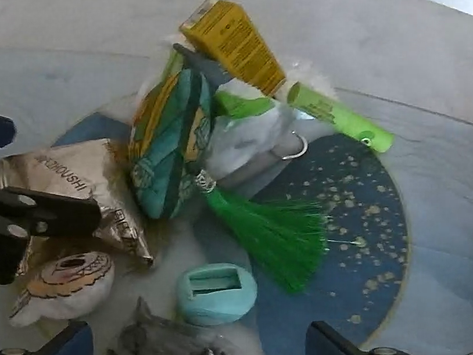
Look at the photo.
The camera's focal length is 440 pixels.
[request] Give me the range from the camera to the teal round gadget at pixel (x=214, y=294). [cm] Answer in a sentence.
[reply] The distance from the camera to the teal round gadget at pixel (x=214, y=294) is 19.8 centimetres.
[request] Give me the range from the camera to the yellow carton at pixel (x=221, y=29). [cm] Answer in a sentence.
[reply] The distance from the camera to the yellow carton at pixel (x=221, y=29) is 23.2 centimetres.
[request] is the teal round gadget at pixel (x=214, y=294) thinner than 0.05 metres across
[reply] yes
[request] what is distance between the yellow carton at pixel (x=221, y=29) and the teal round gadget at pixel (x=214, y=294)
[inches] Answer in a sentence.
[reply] The direct distance between the yellow carton at pixel (x=221, y=29) and the teal round gadget at pixel (x=214, y=294) works out to 5.8 inches.
